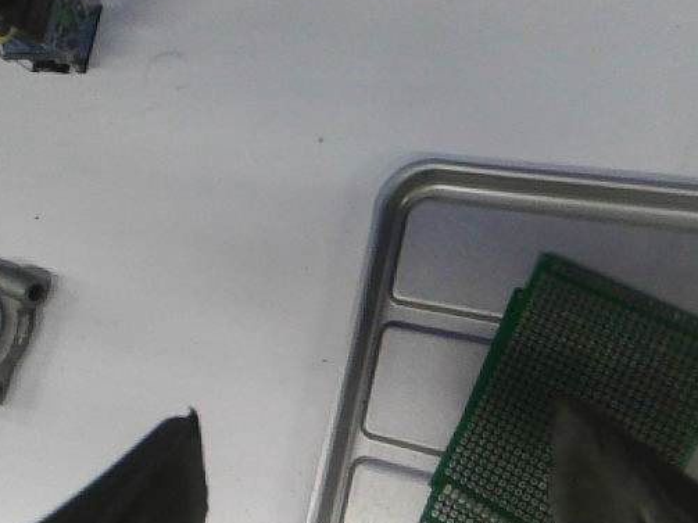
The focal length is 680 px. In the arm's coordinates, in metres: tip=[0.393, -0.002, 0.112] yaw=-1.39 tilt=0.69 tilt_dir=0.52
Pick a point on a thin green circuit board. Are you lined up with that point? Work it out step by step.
Thin green circuit board: at (582, 336)
Spot straight below the gripper: (469, 464)
Offset right in the image ≈ 0.037 m
Offset up in the image ≈ 0.036 m
Image right, in the arm's axes = (cos(yaw), sin(yaw)) = (cos(-1.39), sin(-1.39)) = (0.180, -0.984)
Image up, in the arm's axes = (-sin(yaw), cos(yaw)) = (0.984, 0.180)
Move = offset right · image right + offset up · image up = 0.037 · (0.180, -0.984) + 0.036 · (0.984, 0.180) = (0.042, -0.030) m
Target = tip + move = (0.393, -0.002) + (0.042, -0.030) = (0.435, -0.032) m
Distance to move = √(0.042² + (-0.030)²) = 0.052 m
Lined up (within 0.02 m)? 0.052 ≥ 0.02, so no
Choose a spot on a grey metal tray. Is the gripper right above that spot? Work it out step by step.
Grey metal tray: at (461, 232)
Spot straight below the gripper: (469, 464)
Offset right in the image ≈ 0.002 m
Offset up in the image ≈ 0.074 m
Image right, in the arm's axes = (cos(yaw), sin(yaw)) = (cos(-1.39), sin(-1.39)) = (0.180, -0.984)
Image up, in the arm's axes = (-sin(yaw), cos(yaw)) = (0.984, 0.180)
Move = offset right · image right + offset up · image up = 0.002 · (0.180, -0.984) + 0.074 · (0.984, 0.180) = (0.073, 0.011) m
Target = tip + move = (0.393, -0.002) + (0.073, 0.011) = (0.466, 0.009) m
Distance to move = √(0.073² + 0.011²) = 0.074 m
Lined up (within 0.02 m)? 0.074 ≥ 0.02, so no
